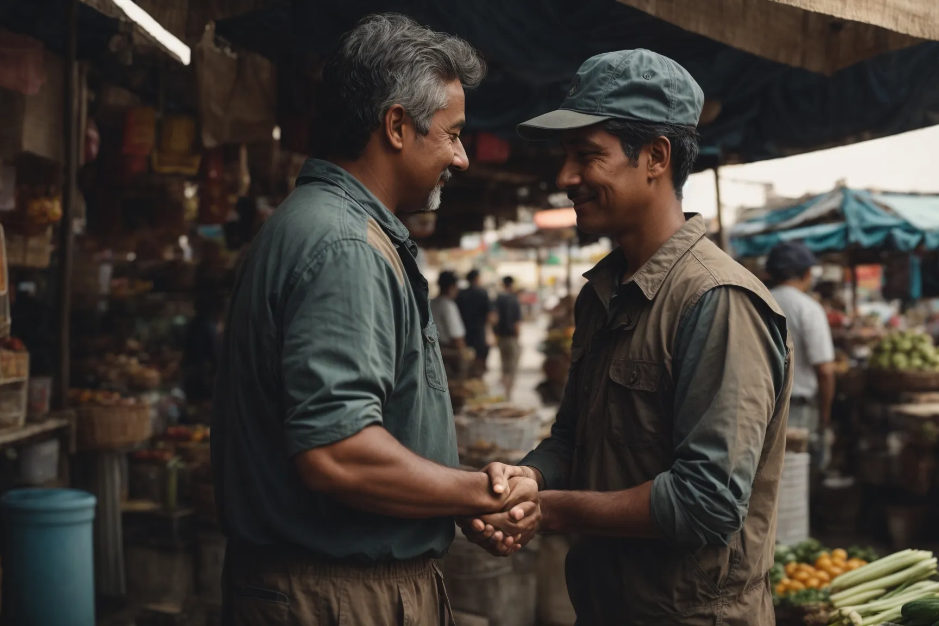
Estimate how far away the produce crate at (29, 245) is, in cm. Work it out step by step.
Opposite edges: (6, 247), (52, 247)
Actual size: about 27.5 cm
Size in pixels = 52 - 6 = 46 px
Focal length: about 940 px
Distance from the camera = focal length * actual size / size in pixels = 940 * 27.5 / 46 = 562.0 cm
